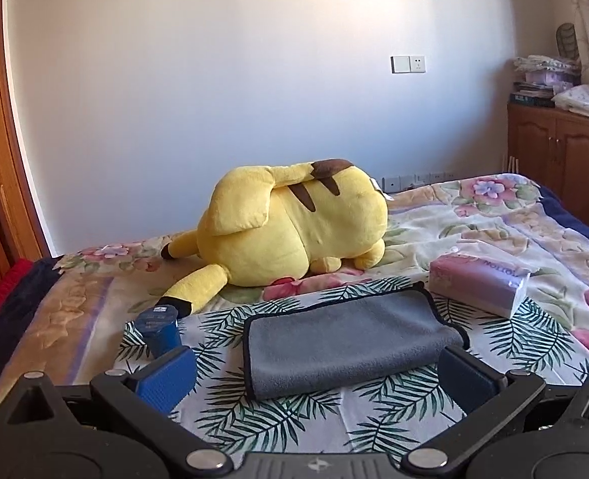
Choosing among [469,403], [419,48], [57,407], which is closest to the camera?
[57,407]

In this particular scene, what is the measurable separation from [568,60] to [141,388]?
203.9 cm

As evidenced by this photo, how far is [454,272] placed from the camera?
20.92 inches

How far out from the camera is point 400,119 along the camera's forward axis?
162.0cm

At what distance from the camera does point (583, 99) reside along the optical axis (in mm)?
1135

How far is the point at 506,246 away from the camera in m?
0.713

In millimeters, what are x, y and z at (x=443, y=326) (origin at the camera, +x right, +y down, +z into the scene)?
(199, 115, 464)

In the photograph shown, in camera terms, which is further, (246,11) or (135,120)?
(135,120)

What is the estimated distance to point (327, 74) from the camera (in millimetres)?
1516

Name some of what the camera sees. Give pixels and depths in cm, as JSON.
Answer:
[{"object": "grey towel", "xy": [347, 342], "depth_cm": 47.8}, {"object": "yellow plush toy", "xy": [291, 228], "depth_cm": 68.6}, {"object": "small blue can", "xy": [160, 326], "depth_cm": 47.6}, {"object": "pink tissue pack", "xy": [479, 284], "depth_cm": 50.1}]

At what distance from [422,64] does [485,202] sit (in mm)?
938

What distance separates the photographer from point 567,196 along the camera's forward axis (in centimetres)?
132.4

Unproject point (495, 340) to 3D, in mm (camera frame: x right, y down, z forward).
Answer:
(272, 135, 444)

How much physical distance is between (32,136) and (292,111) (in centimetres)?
124.8

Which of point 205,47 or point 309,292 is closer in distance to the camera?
point 309,292

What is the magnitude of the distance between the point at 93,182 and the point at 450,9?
6.087 feet

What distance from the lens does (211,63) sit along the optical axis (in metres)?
1.442

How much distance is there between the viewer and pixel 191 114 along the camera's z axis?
1516 mm
